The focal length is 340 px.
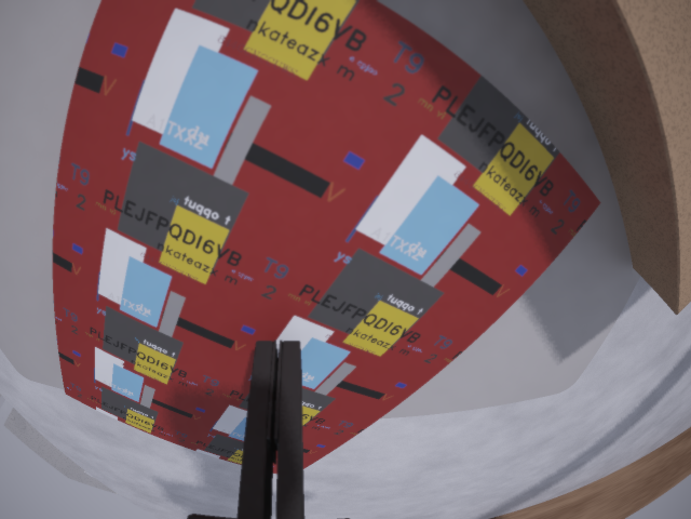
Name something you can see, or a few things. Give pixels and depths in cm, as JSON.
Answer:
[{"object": "book", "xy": [287, 213], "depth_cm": 8.9}]

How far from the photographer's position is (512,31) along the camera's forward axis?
71 mm

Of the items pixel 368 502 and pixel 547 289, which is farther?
pixel 368 502

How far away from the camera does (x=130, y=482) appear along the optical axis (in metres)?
0.264

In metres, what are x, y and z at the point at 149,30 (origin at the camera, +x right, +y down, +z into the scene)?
(-0.046, -0.056, 0.058)

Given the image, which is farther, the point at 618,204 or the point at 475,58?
the point at 618,204

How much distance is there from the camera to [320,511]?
0.287 meters

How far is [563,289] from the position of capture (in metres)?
0.124

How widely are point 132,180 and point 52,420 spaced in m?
0.276

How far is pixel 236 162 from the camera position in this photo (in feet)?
0.261

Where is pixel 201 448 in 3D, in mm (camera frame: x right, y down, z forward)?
(-86, 115, 169)

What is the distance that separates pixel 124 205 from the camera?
0.083m

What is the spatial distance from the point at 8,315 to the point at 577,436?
445 millimetres

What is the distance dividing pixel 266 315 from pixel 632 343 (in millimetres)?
222

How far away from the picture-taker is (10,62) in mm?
57

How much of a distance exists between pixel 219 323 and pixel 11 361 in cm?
19.8

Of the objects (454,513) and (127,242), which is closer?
(127,242)

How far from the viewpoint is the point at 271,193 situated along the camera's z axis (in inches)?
3.35
